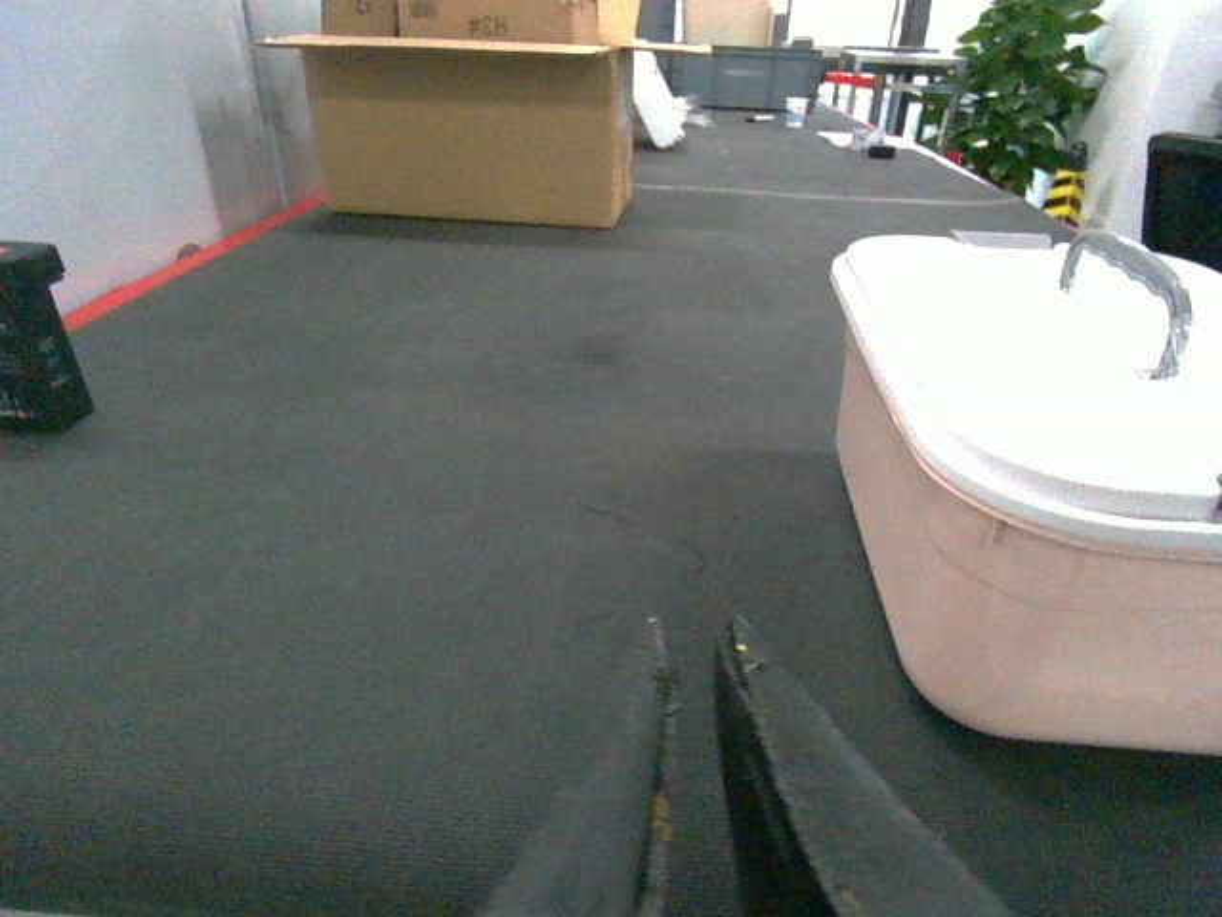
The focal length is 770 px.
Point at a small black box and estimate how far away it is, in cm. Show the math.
Location: (44, 396)
Edge pixels: (46, 245), (46, 430)
Size in pixels = 430 − 245 = 185 px
True size ≈ 13.8 cm
Depth = focal length × true size / size in pixels = 770 × 13.8 / 185 = 57.4 cm
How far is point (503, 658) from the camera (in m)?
0.40
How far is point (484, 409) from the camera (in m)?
0.64
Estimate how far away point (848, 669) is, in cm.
39.3
